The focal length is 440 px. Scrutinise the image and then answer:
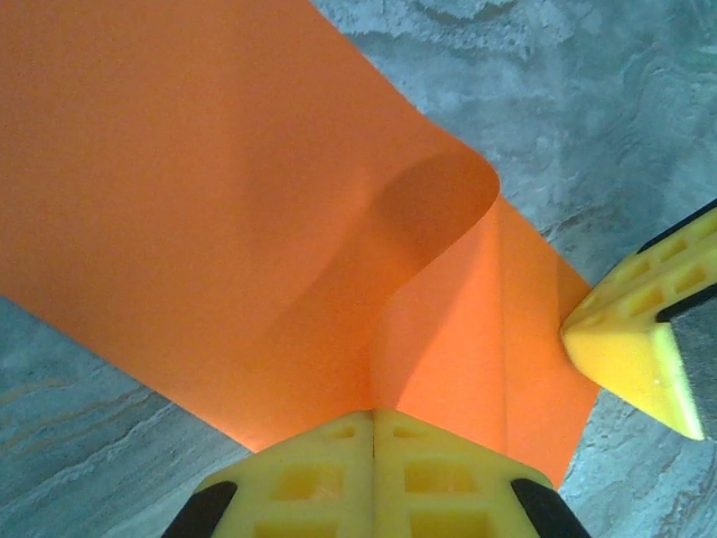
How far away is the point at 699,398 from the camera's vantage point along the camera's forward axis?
106 millimetres

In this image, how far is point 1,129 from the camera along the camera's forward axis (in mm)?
86

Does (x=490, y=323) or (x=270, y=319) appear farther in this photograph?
(x=490, y=323)

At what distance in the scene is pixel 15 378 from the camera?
0.086 m

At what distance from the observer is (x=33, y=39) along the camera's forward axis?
0.294 feet

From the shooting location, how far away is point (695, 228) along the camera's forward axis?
12.6 centimetres

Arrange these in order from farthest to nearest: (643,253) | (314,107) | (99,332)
(643,253), (314,107), (99,332)

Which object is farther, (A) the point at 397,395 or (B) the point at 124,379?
(A) the point at 397,395

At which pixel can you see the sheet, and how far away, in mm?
(224, 202), 102 mm

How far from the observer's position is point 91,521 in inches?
3.51

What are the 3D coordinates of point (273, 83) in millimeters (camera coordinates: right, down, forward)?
(-22, -46, 109)

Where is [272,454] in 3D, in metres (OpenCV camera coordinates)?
(-0.015, 0.030, 0.071)

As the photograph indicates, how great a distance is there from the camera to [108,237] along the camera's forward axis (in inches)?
3.63

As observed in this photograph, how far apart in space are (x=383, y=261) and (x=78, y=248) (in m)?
0.070

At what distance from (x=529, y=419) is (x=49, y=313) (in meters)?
0.129

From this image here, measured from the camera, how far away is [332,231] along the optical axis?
11.3cm

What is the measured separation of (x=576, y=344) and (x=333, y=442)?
0.092m

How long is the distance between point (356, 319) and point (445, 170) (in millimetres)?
51
